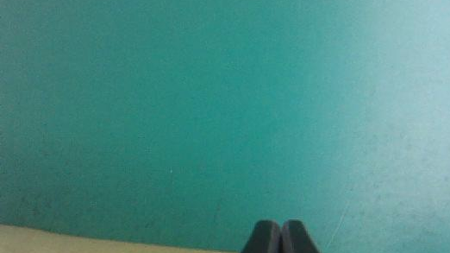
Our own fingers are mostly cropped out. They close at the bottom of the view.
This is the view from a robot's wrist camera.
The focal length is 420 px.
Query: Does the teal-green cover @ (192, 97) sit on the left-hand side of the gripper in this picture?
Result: yes
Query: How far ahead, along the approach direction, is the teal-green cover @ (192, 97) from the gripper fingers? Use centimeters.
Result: About 21.8 centimeters, forward only.
